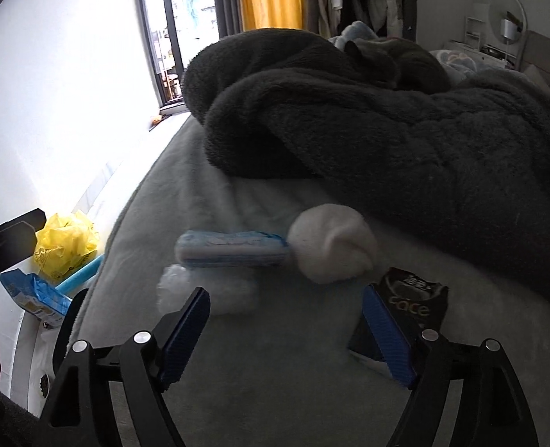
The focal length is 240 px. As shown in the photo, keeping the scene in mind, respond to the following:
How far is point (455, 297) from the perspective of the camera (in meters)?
0.149

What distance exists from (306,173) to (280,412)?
233 millimetres

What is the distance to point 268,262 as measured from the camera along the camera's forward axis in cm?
15.5

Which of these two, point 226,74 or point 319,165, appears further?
point 226,74

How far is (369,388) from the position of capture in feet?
0.369

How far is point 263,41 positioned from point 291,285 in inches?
11.11

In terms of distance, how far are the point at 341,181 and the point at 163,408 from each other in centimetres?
19.8

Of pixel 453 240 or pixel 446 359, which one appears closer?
pixel 446 359

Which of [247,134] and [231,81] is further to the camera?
[231,81]

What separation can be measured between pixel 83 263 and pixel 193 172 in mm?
889

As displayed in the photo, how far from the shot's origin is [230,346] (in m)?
0.141

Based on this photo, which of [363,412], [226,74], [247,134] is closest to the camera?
[363,412]

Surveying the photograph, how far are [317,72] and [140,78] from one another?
6.777 ft

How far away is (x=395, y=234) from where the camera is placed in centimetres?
20.3

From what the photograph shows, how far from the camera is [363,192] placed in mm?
194

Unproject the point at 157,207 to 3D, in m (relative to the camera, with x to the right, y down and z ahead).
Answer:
(-0.137, -0.018, 0.255)

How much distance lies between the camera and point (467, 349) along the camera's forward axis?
5.8cm

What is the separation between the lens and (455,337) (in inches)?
4.87

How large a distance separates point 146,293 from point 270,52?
11.49 inches

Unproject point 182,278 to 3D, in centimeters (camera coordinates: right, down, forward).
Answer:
(-6.1, 3.5, 14.5)

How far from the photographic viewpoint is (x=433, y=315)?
120 mm

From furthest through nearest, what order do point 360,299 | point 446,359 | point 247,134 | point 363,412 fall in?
point 247,134 → point 360,299 → point 363,412 → point 446,359

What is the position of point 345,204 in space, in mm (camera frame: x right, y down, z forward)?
(73, -20, 240)
